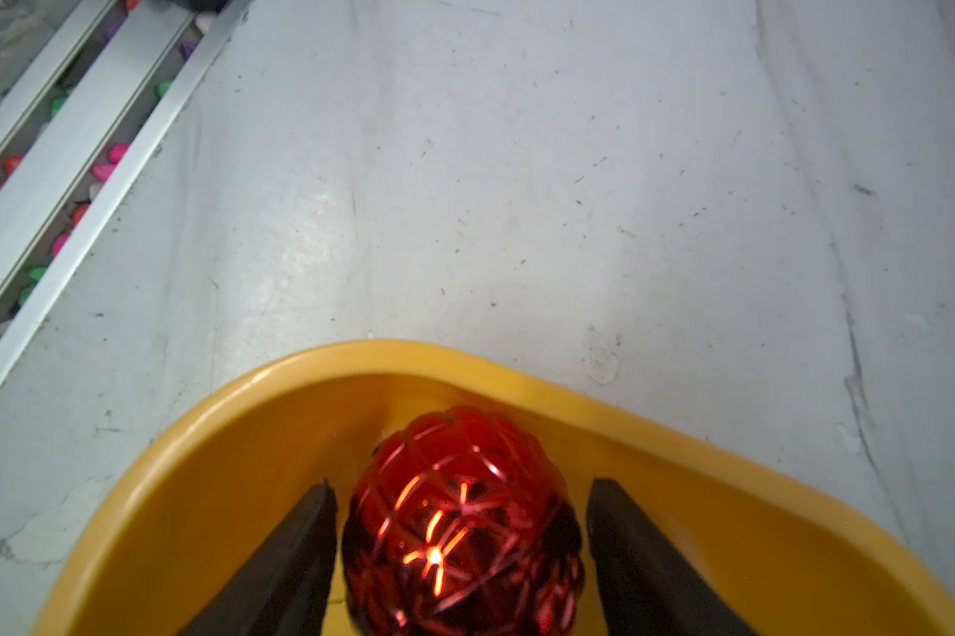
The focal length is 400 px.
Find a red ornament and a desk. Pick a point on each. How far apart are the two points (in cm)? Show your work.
Red ornament: at (459, 533), depth: about 7.3 cm
Desk: at (573, 178), depth: about 15.5 cm
Gap across the image: about 9.2 cm
Depth gap = 15.5 - 7.3 = 8.2 cm
Straight-line distance = sqrt(gap across the image^2 + depth gap^2) = sqrt(9.2^2 + 8.2^2) = 12.3 cm
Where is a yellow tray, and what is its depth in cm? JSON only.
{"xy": [241, 405], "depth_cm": 6.6}
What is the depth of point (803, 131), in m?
0.17
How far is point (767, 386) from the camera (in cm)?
14.4
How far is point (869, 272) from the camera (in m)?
0.16
